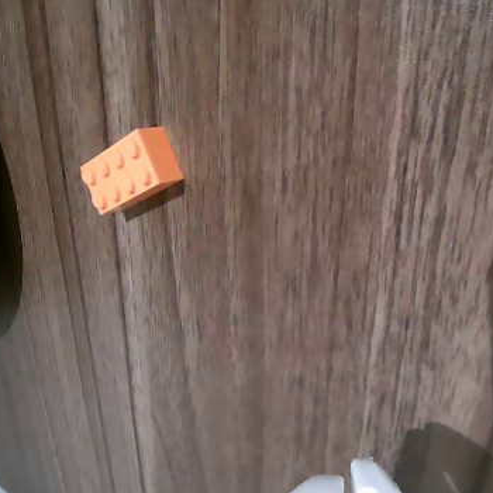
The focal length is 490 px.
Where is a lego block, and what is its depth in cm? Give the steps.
Position in the image: (138, 166)
Endpoints: (116, 143), (145, 198)
Size in pixels = √((145 - 116)² + (198 - 143)²) = 62 px
Physical size ≈ 1.9 cm
Distance from the camera = focal length × physical size / size in pixels = 490 × 1.9 / 62 = 15.0 cm
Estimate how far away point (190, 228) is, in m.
0.160
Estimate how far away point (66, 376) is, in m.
0.238
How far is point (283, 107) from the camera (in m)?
0.128
